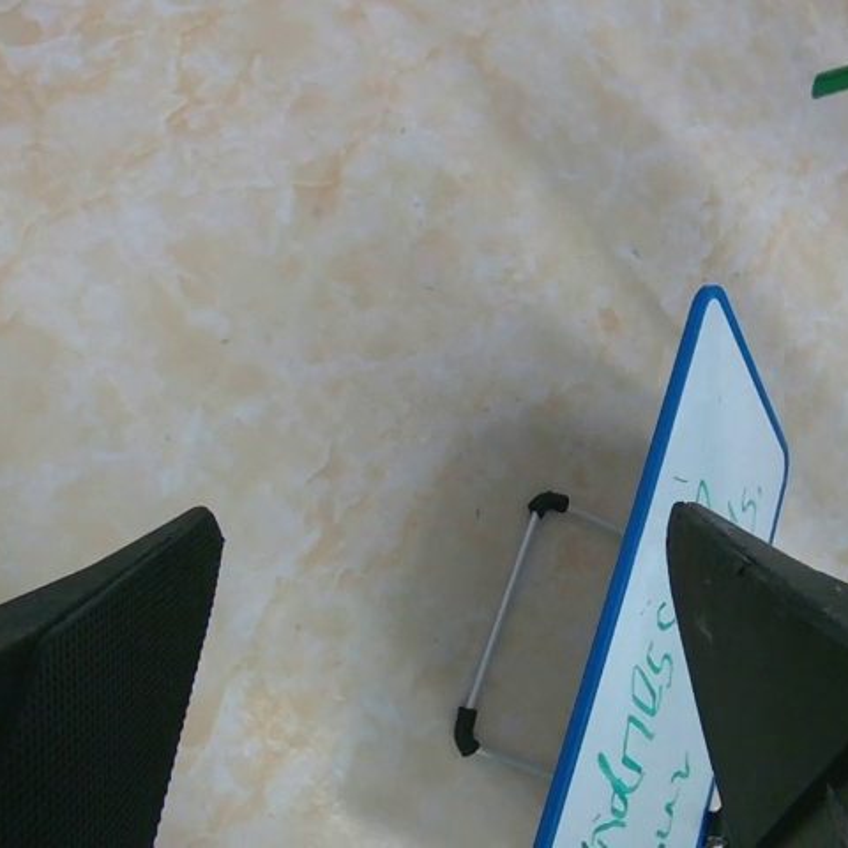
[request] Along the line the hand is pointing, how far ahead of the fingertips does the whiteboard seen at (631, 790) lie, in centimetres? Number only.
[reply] 0.9
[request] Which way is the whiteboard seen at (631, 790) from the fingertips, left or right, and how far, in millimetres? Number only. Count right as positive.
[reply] 81
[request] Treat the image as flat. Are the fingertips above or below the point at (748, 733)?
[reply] above
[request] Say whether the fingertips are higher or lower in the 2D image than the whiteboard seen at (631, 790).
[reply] higher
